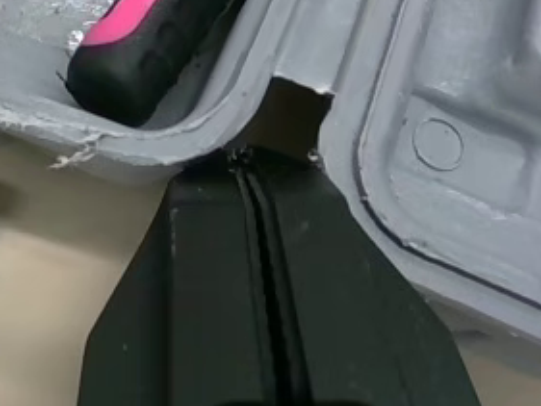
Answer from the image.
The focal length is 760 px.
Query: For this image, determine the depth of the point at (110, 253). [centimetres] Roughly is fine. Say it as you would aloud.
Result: ten centimetres
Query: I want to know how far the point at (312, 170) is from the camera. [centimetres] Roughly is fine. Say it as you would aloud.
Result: nine centimetres
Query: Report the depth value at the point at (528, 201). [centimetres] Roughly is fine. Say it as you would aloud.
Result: eleven centimetres
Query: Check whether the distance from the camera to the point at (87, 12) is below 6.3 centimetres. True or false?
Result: false
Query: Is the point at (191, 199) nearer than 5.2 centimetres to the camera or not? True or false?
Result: false
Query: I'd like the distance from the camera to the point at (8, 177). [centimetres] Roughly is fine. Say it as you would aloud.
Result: ten centimetres
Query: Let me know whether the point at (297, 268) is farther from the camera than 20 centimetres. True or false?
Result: false
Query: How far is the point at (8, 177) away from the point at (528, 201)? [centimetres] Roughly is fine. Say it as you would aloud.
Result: seven centimetres
